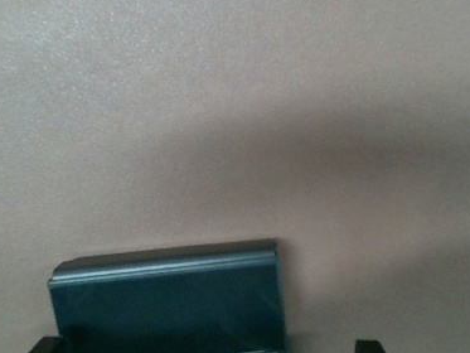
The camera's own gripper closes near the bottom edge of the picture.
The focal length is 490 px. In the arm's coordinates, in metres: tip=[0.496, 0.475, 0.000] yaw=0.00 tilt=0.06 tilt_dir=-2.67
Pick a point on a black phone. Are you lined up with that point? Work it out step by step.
Black phone: pixel (175, 338)
Where the gripper would land: (215, 352)
Error right in the image ≈ -0.011 m
Error up in the image ≈ 0.011 m
Image right, in the arm's axes = (cos(yaw), sin(yaw)) = (cos(0.00), sin(0.00)) = (1.000, 0.000)
Image up, in the arm's axes = (-sin(yaw), cos(yaw)) = (0.000, 1.000)
Move = error right × image right + error up × image up = -0.011 × (1.000, 0.000) + 0.011 × (0.000, 1.000) = (-0.011, 0.011) m
Target = tip + move = (0.496, 0.475) + (-0.011, 0.011) = (0.485, 0.486) m
Distance to move = √((-0.011)² + 0.011²) = 0.016 m
Lined up (within 0.02 m)? 0.016 < 0.02, so yes
